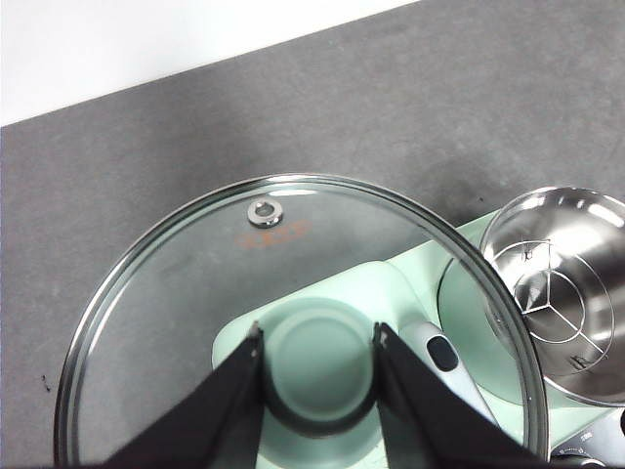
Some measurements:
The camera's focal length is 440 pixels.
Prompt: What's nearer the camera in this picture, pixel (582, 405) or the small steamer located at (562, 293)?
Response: pixel (582, 405)

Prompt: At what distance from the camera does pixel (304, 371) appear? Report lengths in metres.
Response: 0.10

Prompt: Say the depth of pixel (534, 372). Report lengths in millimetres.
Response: 153

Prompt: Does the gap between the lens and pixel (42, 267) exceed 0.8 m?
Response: No

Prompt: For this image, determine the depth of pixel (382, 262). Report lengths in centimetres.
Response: 37

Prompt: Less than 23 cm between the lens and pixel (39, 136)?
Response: No

